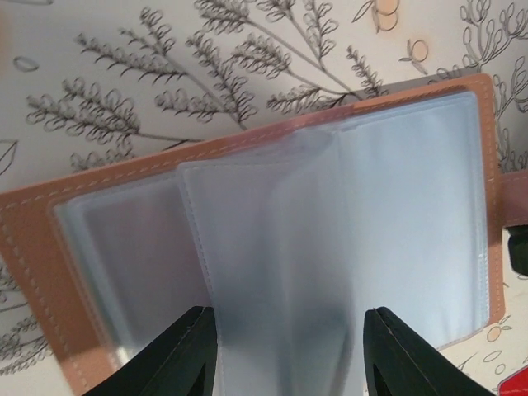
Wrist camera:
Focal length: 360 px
The tan-pink leather card holder at [20, 219] is located 0.074m from the end effector's fingertips.
